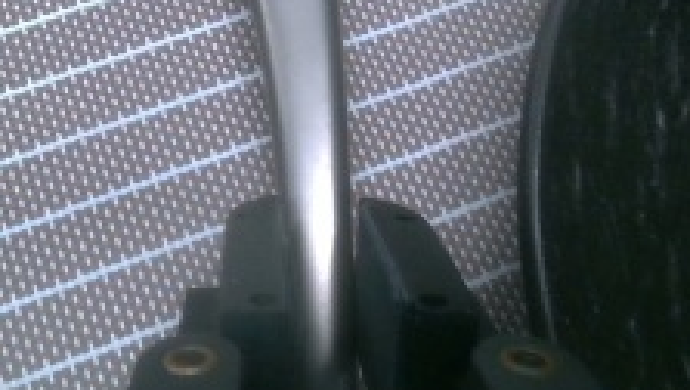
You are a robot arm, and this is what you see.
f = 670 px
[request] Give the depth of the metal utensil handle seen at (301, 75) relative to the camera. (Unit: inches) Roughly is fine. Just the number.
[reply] 4
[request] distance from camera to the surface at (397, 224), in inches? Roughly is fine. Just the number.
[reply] 4
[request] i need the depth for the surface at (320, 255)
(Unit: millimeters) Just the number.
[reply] 95
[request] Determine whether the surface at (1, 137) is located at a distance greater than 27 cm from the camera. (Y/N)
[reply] N.
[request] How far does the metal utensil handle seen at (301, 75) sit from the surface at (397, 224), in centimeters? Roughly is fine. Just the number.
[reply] 3
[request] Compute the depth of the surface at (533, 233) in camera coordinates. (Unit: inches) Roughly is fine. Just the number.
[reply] 4
